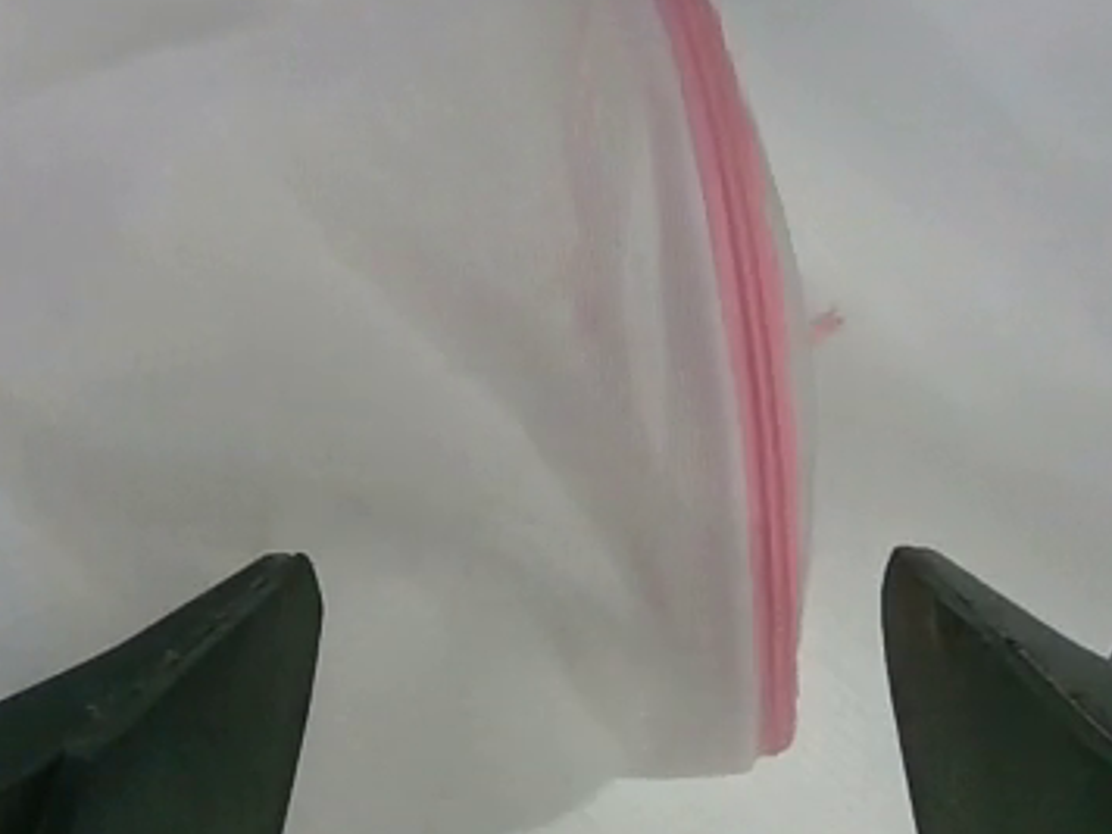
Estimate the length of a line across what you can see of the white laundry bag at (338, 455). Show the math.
Physical size ≈ 20.2 cm
Opposite edges: (213, 42), (434, 768)
Size in pixels = sqrt((434 - 213)^2 + (768 - 42)^2) = 759 px
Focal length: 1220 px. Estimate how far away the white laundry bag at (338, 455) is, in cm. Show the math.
Depth = focal length * physical size / size in pixels = 1220 * 20.2 / 759 = 32.5 cm
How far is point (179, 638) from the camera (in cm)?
11.3
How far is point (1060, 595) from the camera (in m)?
0.374
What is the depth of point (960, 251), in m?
0.392
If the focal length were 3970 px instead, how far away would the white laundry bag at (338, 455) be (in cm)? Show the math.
Depth = focal length * physical size / size in pixels = 3970 * 20.2 / 759 = 105.7 cm
